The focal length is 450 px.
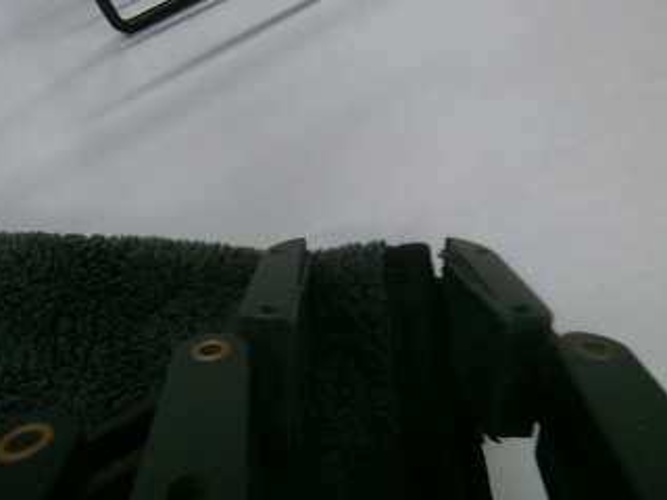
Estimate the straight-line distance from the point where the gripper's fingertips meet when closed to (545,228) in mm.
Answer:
56

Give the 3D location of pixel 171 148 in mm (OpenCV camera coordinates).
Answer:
(-50, -31, 140)

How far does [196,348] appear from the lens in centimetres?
6.7

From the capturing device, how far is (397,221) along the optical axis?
0.130 meters

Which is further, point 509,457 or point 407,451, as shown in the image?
point 509,457

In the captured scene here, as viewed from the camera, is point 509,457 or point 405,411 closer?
point 405,411

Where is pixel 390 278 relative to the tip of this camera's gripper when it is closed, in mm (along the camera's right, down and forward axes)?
(3, -2, -20)

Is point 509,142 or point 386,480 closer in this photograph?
point 386,480

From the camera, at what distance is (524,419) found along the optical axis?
7.4cm

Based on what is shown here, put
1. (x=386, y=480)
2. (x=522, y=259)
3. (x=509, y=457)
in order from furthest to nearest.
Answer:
1. (x=522, y=259)
2. (x=509, y=457)
3. (x=386, y=480)

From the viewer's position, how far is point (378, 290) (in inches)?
3.63

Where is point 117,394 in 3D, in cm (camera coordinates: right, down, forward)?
(-4.4, 2.9, 9.1)

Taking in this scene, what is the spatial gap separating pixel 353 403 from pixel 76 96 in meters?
0.134

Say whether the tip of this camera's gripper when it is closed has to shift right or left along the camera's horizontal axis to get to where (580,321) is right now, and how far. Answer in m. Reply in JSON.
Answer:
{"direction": "right", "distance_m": 0.056}

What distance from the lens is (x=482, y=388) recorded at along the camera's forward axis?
0.078m

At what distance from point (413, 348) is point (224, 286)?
1.64 inches

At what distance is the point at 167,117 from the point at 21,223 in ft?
0.175

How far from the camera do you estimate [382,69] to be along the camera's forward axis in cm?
15.1

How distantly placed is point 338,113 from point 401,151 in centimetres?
2.4

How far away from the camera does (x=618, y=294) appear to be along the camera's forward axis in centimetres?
12.1

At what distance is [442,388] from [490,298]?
0.074 feet

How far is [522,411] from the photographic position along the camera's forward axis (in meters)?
0.073

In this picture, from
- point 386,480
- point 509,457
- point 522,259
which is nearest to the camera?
point 386,480

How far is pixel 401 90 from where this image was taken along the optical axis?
148mm

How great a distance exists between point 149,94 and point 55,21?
51 millimetres

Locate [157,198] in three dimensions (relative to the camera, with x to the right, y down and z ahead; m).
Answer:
(-0.052, -0.015, 0.134)

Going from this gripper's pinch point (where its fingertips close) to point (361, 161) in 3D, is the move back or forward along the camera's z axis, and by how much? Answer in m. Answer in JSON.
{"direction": "forward", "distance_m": 0.024}
